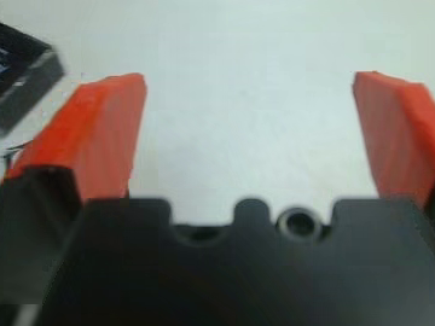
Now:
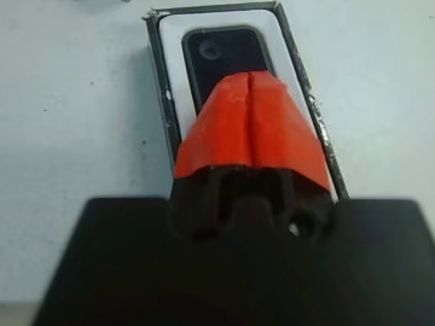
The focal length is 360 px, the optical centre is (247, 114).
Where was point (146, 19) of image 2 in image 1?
[5, 156]
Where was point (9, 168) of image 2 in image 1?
out of view
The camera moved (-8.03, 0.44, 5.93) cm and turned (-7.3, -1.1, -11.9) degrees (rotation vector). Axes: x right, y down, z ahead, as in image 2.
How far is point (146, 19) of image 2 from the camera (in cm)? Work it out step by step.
Same point in image 1: (5, 156)
Lens distortion: small
Corrected for the turn = (5, 156) rotated by (7.3, 1.1, 11.9) degrees = (16, 61)
Parallax in x = 16 − 146 = -130 px
Pixels from centre = 16 − 247 = -231 px
Depth = (focal length × move right − pixels from centre × move ahead) ÷ parallax = (360 × (-8.03) − (-231) × 5.93) ÷ (-130) = (-2890.8 − (-1369.83)) ÷ (-130) = -1520.97 ÷ (-130) = 11.7 cm
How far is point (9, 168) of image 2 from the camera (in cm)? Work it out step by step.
Same point in image 1: out of view, so can't triangulate
Depth by eye ≈ 10.7 cm
